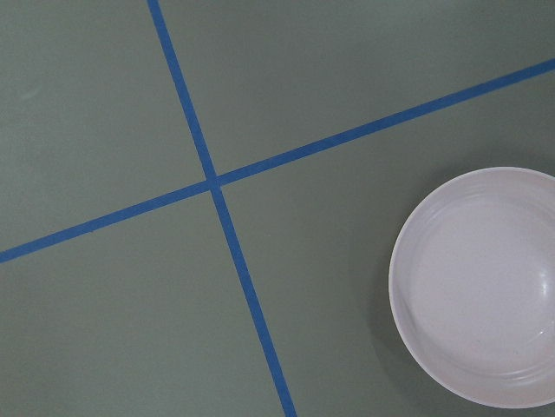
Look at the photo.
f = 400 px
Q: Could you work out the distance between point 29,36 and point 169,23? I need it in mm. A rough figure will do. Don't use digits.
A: One hundred forty-three millimetres.
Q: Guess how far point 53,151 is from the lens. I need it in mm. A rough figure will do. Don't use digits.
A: Three hundred ninety-one millimetres.
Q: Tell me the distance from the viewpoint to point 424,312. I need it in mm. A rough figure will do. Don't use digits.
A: Three hundred fifty-nine millimetres.
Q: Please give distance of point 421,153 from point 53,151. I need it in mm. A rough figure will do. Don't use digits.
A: Three hundred fifty-three millimetres.
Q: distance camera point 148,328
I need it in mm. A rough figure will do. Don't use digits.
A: Three hundred seventy-six millimetres.
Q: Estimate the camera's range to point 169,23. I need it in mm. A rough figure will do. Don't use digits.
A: Three hundred ninety-four millimetres.
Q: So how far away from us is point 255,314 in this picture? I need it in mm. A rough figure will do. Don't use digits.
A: Three hundred seventy-two millimetres.
